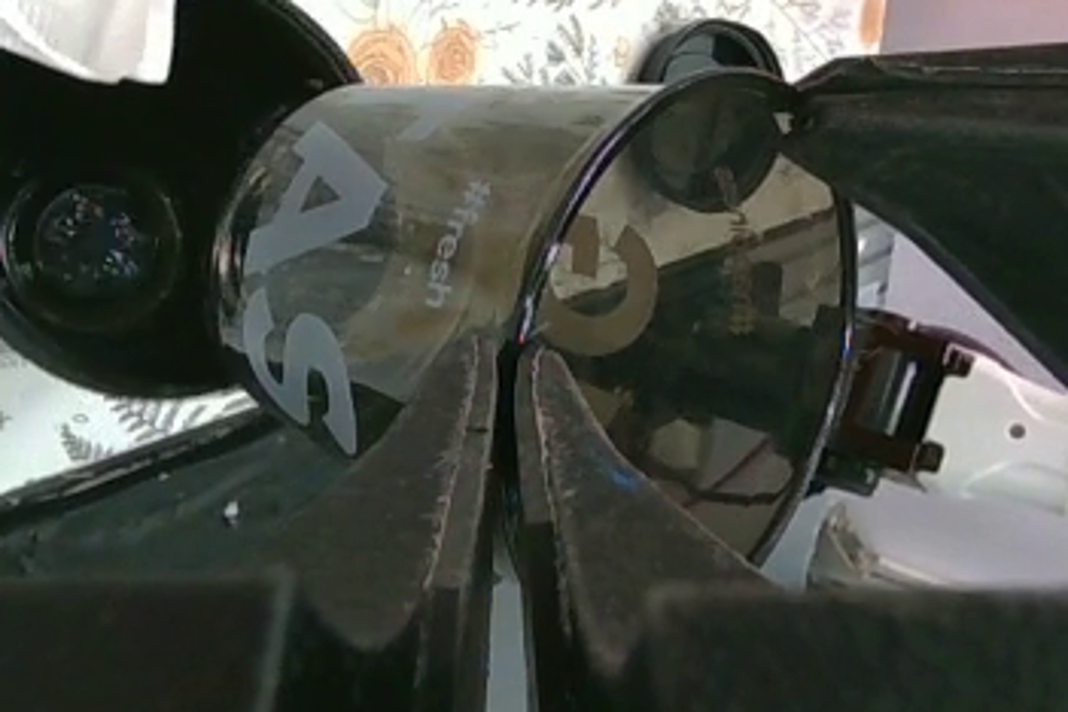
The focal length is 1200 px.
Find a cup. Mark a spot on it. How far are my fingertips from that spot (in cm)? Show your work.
Where the fingertips would meet: pixel (506, 368), depth ≈ 14.9 cm
Cup: pixel (634, 229), depth ≈ 19.4 cm
Forward = object depth − fingertip depth = 19.4 − 14.9 = 4.5 cm
Right of the fingertips ≈ 2.0 cm
Down from the fingertips ≈ -1.7 cm
Straight-line distance = √(forward² + right² + down²) = √(4.5² + 2.0² + (-1.7)²) = 5.2 cm
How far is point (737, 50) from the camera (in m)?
0.588
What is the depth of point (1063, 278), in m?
0.188
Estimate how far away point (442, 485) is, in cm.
9.3
